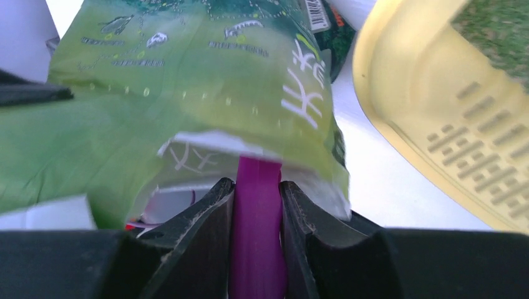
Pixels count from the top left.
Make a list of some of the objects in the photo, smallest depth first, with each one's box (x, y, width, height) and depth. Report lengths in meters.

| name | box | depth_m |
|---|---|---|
| green plastic bag | [0, 0, 349, 228] | 0.140 |
| yellow plastic basket | [353, 0, 176, 233] | 0.161 |
| dark green package | [298, 0, 58, 82] | 0.239 |

